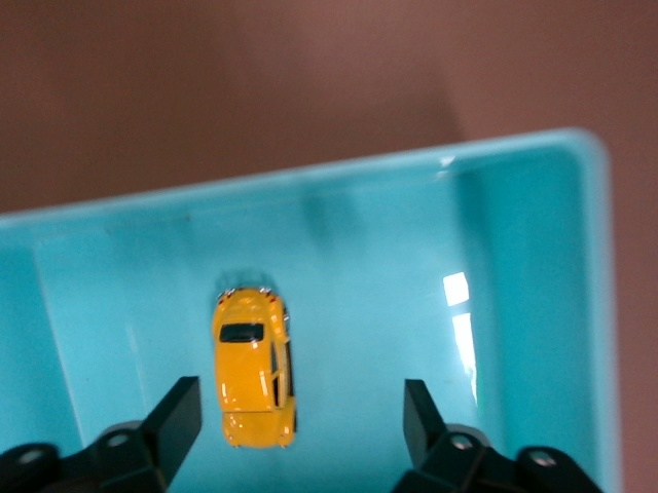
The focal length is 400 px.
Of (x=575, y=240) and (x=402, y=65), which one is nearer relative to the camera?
(x=575, y=240)

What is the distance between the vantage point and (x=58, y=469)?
10.3 centimetres

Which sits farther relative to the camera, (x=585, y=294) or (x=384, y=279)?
(x=384, y=279)

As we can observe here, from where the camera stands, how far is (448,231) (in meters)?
0.25

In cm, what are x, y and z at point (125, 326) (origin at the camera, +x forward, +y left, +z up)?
(26.8, 13.9, -5.3)

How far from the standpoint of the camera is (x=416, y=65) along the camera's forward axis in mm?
234

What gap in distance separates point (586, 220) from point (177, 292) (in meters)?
0.23

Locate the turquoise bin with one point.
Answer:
(591, 308)

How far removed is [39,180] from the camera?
25.8 cm

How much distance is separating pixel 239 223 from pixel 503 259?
0.534ft

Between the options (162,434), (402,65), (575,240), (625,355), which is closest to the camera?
(162,434)

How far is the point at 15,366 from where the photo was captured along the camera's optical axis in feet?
0.80

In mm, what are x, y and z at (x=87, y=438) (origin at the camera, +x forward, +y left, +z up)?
(280, 173, -135)

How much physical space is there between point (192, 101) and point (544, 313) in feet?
0.76

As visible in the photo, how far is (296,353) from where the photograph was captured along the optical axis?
10.42 inches

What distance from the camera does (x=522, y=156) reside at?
0.581ft

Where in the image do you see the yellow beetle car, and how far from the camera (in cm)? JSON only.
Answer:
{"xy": [254, 368], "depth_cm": 23.1}

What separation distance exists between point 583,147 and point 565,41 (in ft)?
0.42

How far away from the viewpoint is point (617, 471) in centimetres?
26.8
